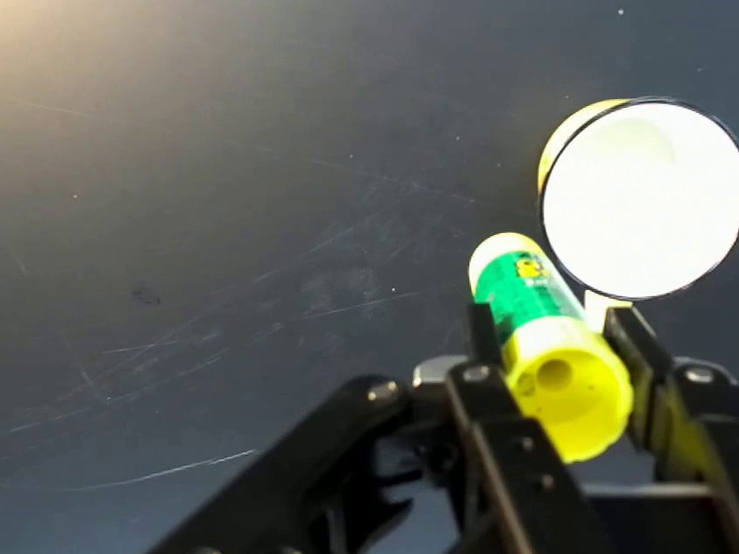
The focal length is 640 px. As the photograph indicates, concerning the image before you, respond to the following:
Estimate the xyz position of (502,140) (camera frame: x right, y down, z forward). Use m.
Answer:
(0.078, -0.080, 0.371)

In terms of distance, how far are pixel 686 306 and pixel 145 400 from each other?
37.4 cm

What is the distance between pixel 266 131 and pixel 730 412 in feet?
1.093

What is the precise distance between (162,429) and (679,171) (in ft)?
1.274

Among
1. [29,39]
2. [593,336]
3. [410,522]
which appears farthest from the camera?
[410,522]

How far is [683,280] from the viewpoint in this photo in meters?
0.294

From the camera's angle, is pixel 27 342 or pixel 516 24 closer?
pixel 516 24

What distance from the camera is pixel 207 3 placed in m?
0.378

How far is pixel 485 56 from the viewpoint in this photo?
0.358m

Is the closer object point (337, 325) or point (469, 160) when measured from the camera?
point (469, 160)

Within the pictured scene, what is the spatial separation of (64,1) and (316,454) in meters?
0.384

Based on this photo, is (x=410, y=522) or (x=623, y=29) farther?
(x=410, y=522)

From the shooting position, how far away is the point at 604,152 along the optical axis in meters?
0.351

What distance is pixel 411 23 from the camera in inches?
14.19

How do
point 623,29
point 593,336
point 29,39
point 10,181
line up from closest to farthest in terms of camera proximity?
point 593,336 → point 623,29 → point 29,39 → point 10,181

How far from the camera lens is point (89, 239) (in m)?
0.441

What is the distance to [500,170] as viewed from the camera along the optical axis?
0.377 m

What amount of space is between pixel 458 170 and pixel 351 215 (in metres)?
0.073

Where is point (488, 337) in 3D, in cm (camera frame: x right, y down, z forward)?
(2.7, 1.4, 14.4)

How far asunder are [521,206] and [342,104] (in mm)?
122

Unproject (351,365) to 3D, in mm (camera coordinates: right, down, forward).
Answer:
(-11, 60, 438)

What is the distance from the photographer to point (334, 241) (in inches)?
16.17

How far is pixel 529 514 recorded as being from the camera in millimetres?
80
